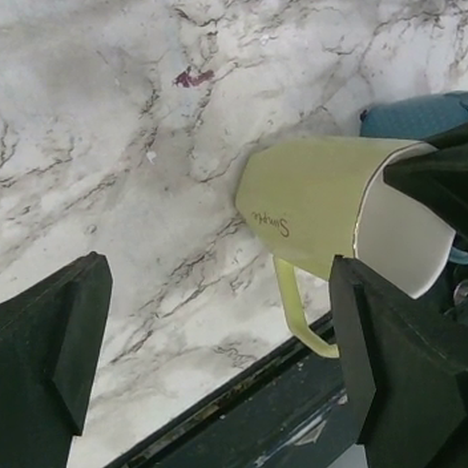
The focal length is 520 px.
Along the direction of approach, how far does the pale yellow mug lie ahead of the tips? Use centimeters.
Still 9.4cm.
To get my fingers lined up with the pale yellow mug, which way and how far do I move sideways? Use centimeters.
Estimate: 4.5cm right.
